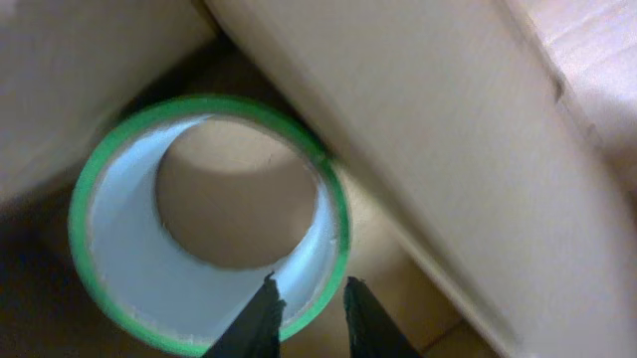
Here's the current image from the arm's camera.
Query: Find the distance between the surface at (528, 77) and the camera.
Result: About 0.119 m from the camera.
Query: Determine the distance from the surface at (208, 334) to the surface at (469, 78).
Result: Straight line: 0.120 m.
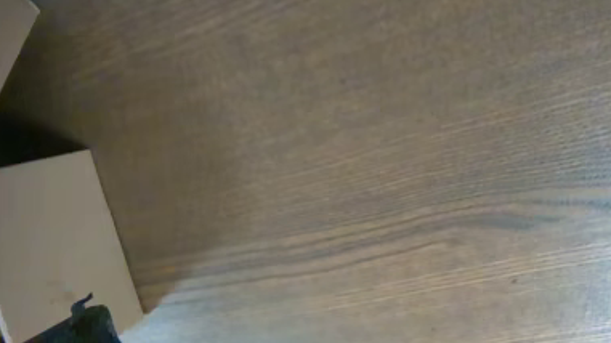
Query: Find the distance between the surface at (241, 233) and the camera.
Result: About 0.375 m from the camera.
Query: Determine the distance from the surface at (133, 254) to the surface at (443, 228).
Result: Straight line: 0.232 m.
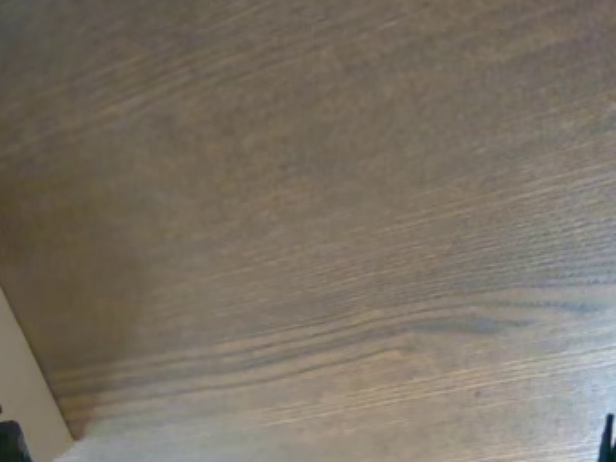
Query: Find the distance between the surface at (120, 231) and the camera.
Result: About 0.361 m from the camera.
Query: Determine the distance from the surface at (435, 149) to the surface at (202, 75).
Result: Straight line: 0.136 m.
